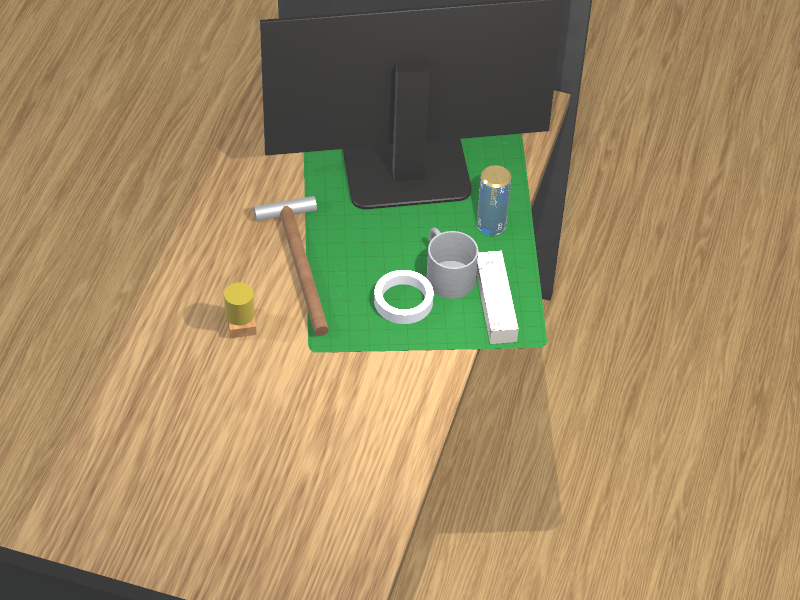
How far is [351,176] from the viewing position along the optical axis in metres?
3.596

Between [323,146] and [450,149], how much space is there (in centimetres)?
25.6

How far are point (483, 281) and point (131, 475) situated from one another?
695 millimetres

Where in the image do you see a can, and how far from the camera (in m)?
[493,200], 3.450 m

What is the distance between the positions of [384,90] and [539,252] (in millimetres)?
831

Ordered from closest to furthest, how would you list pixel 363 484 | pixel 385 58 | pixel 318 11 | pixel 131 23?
pixel 363 484, pixel 385 58, pixel 318 11, pixel 131 23

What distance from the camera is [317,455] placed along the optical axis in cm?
321.5

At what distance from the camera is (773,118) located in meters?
4.645

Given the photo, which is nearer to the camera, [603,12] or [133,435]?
[133,435]

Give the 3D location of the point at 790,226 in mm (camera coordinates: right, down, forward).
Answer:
(874, -164, 4430)

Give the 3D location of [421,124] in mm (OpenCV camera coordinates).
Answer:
(38, -309, 3487)

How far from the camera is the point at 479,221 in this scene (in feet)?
11.525

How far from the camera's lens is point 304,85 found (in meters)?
3.409

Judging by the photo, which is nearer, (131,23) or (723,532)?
(723,532)

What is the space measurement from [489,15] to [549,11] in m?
0.104

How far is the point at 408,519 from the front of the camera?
3.141 m

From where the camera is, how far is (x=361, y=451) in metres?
3.222

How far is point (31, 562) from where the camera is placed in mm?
2455

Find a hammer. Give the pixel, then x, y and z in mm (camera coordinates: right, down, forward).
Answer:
[298, 252], at (-177, -83, 3456)
